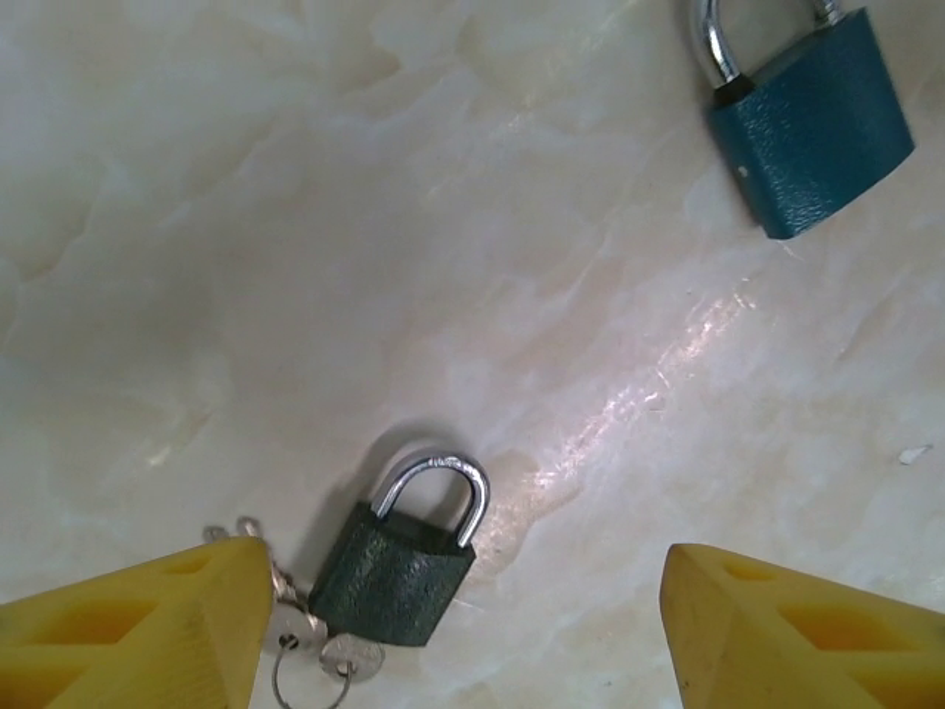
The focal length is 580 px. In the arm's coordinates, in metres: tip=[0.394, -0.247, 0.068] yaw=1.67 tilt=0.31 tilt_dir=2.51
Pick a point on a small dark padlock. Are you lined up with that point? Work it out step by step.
Small dark padlock: pixel (396, 569)
Going straight down, the gripper lands at: (425, 459)
Error right in the picture ~ -0.008 m
Error up in the picture ~ -0.023 m
Picture right, in the arm's axes = (cos(yaw), sin(yaw)) = (cos(1.67), sin(1.67)) = (-0.099, 0.995)
Picture up, in the arm's axes = (-sin(yaw), cos(yaw)) = (-0.995, -0.099)
Move = error right * picture right + error up * picture up = -0.008 * (-0.099, 0.995) + (-0.023) * (-0.995, -0.099) = (0.024, -0.006) m
Target = tip + move = (0.394, -0.247) + (0.024, -0.006) = (0.418, -0.253) m
Distance to move = sqrt(0.024**2 + (-0.006)**2) = 0.025 m
Lined up (within 0.02 m)? 0.025 >= 0.02, so no
